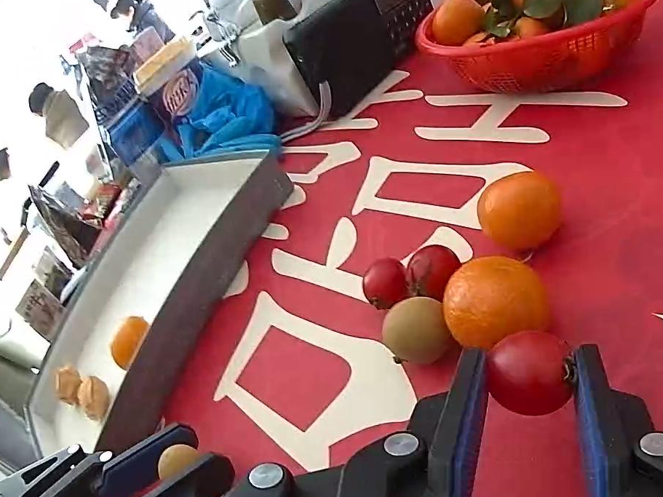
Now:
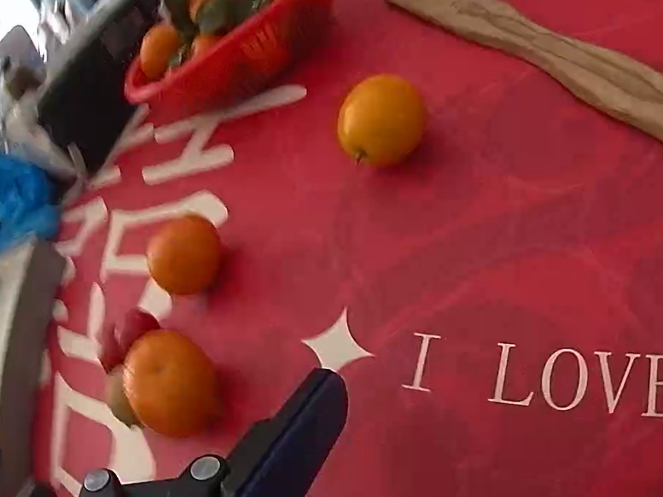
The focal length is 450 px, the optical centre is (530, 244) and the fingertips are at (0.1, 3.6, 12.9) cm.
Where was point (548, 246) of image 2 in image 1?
out of view
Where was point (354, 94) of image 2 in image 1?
out of view
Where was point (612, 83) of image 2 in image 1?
out of view
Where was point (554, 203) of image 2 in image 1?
out of view
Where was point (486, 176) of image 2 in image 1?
out of view
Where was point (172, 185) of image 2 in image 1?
[464, 148]
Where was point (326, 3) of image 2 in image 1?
[640, 28]
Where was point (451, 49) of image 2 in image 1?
out of view
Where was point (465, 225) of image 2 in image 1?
out of view
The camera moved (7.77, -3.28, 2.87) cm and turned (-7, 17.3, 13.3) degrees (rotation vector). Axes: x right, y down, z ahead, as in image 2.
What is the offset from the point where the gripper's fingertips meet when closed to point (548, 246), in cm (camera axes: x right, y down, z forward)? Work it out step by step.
In image 1: out of view, so can't triangulate
Depth ≈ 14.3 cm
Right of the camera = (x - centre x) · depth / focal length = (548 - 530) · 14.3 / 450 = 0.6 cm
Down from the camera = (y - centre y) · depth / focal length = (246 - 244) · 14.3 / 450 = 0.1 cm
Offset = (right, down, depth) - fingertips = (0.6, 0.1, 14.3) - (0.1, 3.6, 12.9) = (0.5, -3.5, 1.4) cm
Would closing now pinch that exact spot? no
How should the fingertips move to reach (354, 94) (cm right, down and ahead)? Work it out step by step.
In image 1: out of view, so can't triangulate
Depth ≈ 15.1 cm
Right of the camera ≈ -6.5 cm
Down from the camera ≈ -5.5 cm
Offset = (right, down, depth) - fingertips = (-6.5, -5.5, 15.1) - (0.1, 3.6, 12.9) = (-6.6, -9.1, 2.2) cm
Would closing now pinch that exact spot? no
